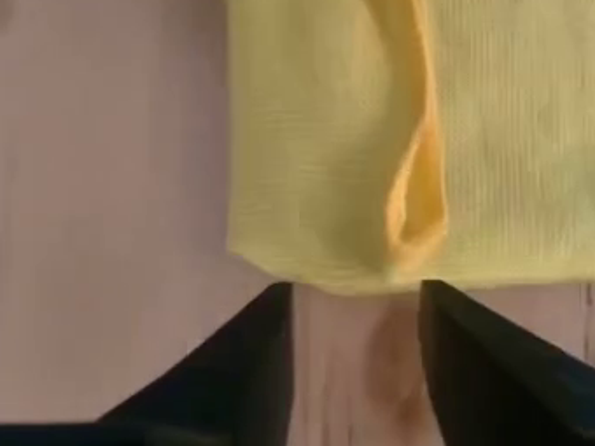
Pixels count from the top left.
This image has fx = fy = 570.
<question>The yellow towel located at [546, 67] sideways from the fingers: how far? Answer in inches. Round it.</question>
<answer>right: 2 inches</answer>
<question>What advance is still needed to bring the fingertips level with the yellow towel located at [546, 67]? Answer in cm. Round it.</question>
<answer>4 centimeters</answer>
